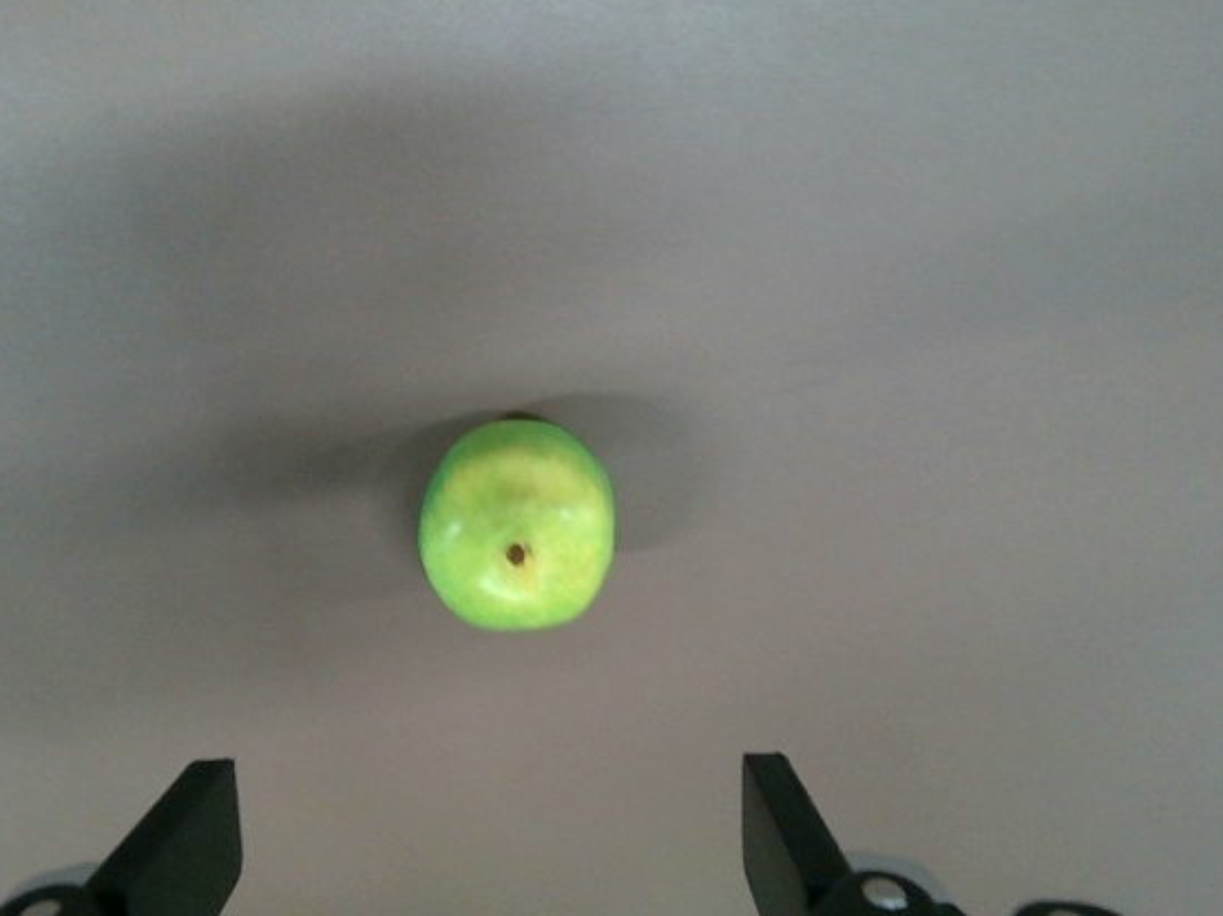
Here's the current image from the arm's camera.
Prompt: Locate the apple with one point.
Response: (514, 525)

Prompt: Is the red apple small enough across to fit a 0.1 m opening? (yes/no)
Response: red apple not visible

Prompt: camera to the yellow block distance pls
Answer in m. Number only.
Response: can't see any yellow block

